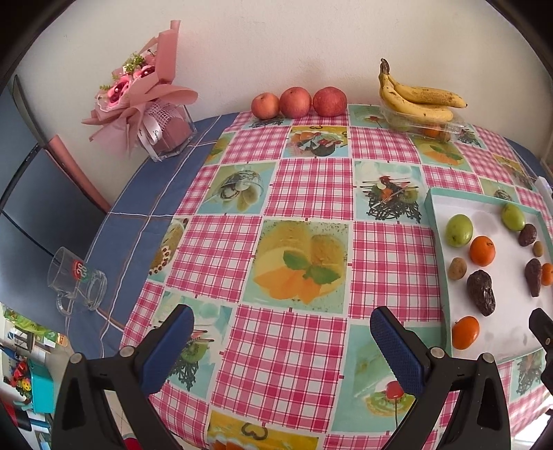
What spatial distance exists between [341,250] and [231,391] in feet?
0.664

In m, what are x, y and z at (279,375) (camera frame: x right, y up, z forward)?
(-0.001, -0.131, 0.184)

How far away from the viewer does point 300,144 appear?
35.9cm

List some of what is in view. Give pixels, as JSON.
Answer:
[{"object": "tipped glass mug", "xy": [74, 280]}, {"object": "glass vase", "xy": [172, 134]}]

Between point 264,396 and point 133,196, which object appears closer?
point 264,396

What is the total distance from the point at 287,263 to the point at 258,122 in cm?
38.7

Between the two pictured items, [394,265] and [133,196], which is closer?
[394,265]

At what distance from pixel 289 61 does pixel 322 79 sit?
9.2 cm

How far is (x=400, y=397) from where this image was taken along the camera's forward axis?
0.145m

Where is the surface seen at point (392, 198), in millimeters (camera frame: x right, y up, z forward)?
(159, 64, 266)

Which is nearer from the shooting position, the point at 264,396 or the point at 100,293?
the point at 264,396

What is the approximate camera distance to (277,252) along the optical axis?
261 millimetres

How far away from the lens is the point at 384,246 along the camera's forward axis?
23.5 cm

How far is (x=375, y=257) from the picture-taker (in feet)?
0.756

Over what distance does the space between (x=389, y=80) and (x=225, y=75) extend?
412 mm

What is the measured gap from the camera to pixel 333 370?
177 millimetres

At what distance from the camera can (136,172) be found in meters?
0.489

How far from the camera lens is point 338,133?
0.361 meters
